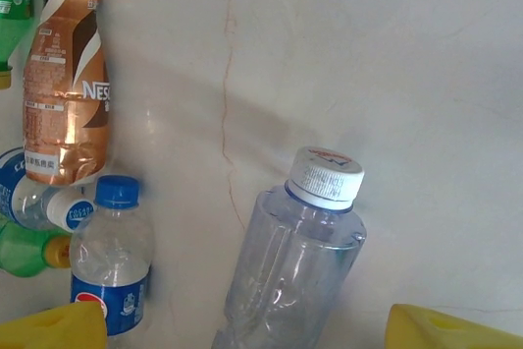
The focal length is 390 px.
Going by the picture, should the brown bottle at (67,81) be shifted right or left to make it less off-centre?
right
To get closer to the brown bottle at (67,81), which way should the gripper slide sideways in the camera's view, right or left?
left
